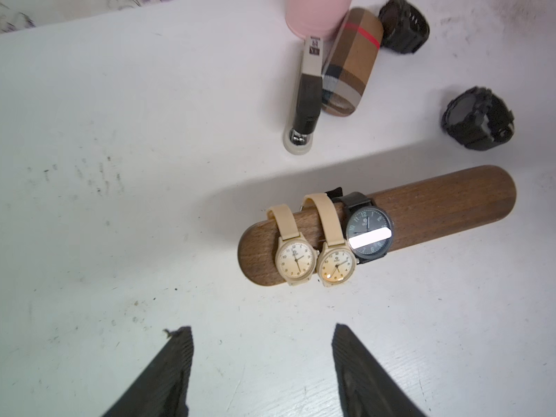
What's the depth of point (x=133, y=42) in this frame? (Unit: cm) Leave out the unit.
32.6
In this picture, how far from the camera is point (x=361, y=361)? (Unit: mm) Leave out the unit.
75
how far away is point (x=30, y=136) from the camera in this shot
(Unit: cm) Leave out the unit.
27.7
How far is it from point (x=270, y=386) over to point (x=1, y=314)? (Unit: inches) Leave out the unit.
11.3
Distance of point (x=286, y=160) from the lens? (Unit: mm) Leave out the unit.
301
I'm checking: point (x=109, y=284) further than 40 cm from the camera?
No.
